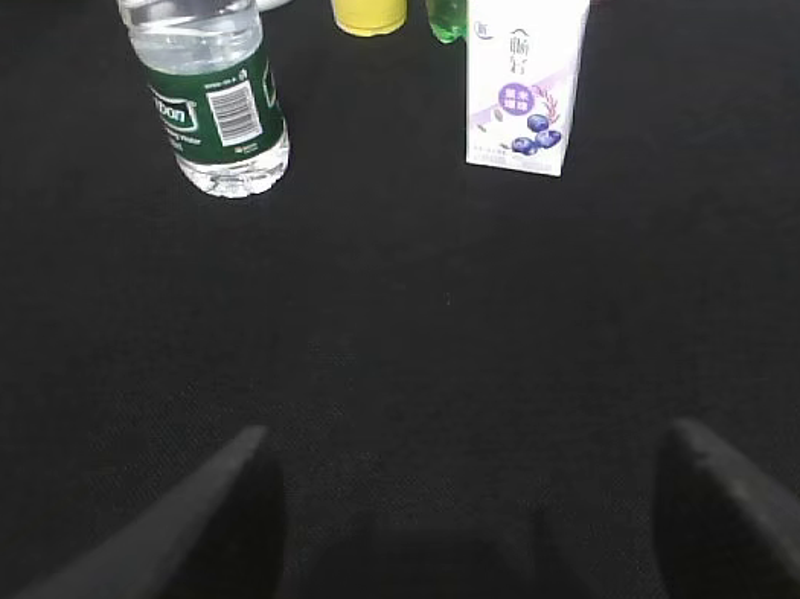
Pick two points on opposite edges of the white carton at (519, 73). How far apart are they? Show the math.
True size ≈ 5.1 cm
Edges: (469, 66), (576, 82)
Size in the image = √((576 − 469)² + (82 − 66)²) = 108 px
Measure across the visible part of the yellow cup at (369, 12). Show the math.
True size ≈ 4.4 cm
Edges: (334, 12), (406, 12)
Size in the image = 406 − 334 = 72 px
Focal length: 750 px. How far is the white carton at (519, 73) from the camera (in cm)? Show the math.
Depth = focal length × true size ÷ size in the image = 750 × 5.1 ÷ 108 = 35.4 cm
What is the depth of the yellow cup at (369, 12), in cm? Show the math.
Depth = focal length × true size ÷ size in the image = 750 × 4.4 ÷ 72 = 45.8 cm
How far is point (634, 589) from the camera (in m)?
0.26
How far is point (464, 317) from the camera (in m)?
0.33
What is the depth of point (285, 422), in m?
0.30
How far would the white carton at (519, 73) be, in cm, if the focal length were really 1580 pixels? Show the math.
Depth = focal length × true size ÷ size in the image = 1580 × 5.1 ÷ 108 = 74.6 cm
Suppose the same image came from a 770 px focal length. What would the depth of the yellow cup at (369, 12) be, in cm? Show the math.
Depth = focal length × true size ÷ size in the image = 770 × 4.4 ÷ 72 = 47.1 cm
